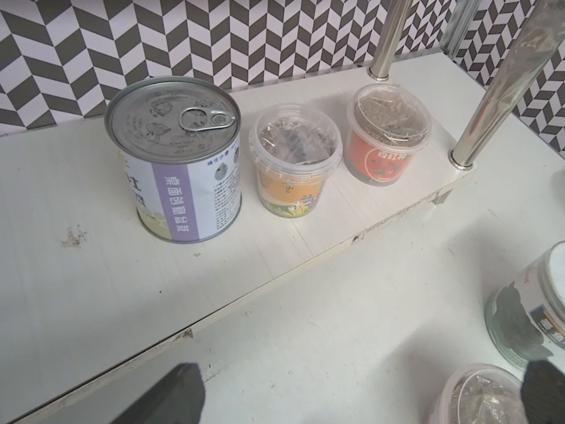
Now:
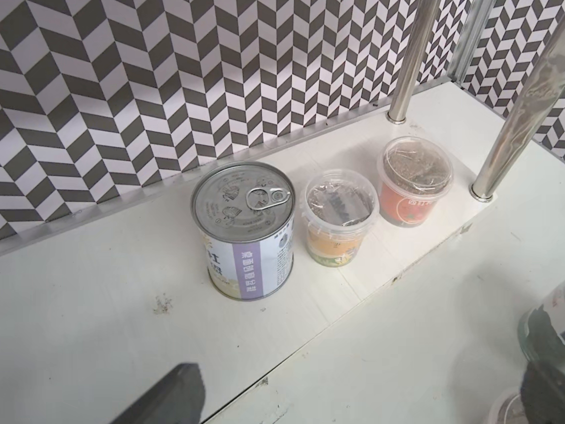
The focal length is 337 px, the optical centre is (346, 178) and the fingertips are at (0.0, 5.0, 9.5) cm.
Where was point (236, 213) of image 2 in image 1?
[164, 131]
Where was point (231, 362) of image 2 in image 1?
[149, 308]
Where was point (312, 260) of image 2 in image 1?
[262, 207]
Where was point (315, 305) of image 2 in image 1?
[260, 255]
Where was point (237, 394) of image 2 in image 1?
[151, 345]
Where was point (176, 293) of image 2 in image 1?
[93, 227]
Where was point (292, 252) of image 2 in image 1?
[238, 194]
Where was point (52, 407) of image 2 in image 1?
out of view
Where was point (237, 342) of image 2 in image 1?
[160, 287]
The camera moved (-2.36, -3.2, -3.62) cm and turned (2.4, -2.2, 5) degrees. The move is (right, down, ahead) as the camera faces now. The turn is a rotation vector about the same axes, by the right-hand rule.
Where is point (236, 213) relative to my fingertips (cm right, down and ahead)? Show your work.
Same point in image 1: (164, 131)
Lens distortion: small
Without the rotation = (164, 131) rotated by (-2.4, 2.2, -5) degrees = (178, 161)
Parallax in x = 178 − 236 = -58 px
Pixels from centre = 178 − 346 = -168 px
Depth = (focal length × move right − pixels from centre × move ahead) ÷ parallax = (337 × (-2.36) − (-168) × (-3.62)) ÷ (-58) = (-795.32 − 608.16) ÷ (-58) = -1403.48 ÷ (-58) = 24.2 cm
Right of the camera ≈ -7.9 cm
Down from the camera ≈ 2.3 cm
From the fingertips = (right, down, depth) − fingertips = (-7.9, 2.3, 24.2) − (0.0, 5.0, 9.5) = (-7.9, -2.7, 14.7) cm
Would the fingertips close on that exact spot? no
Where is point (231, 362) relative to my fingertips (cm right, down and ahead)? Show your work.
Same point in image 1: (149, 308)
Lens distortion: small
Without the rotation = (149, 308) rotated by (-2.4, 2.2, -5) degrees = (175, 338)
Parallax in x = 175 − 231 = -56 px
Pixels from centre = 175 − 346 = -171 px
Depth = (focal length × move right − pixels from centre × move ahead) ÷ parallax = (337 × (-2.36) − (-171) × (-3.62)) ÷ (-56) = (-795.32 − 619.02) ÷ (-56) = -1414.34 ÷ (-56) = 25.3 cm
Right of the camera ≈ -8.7 cm
Down from the camera ≈ 13.0 cm
From the fingertips = (right, down, depth) − fingertips = (-8.7, 13.0, 25.3) − (0.0, 5.0, 9.5) = (-8.7, 8.0, 15.8) cm
Would the fingertips close on that exact spot? no
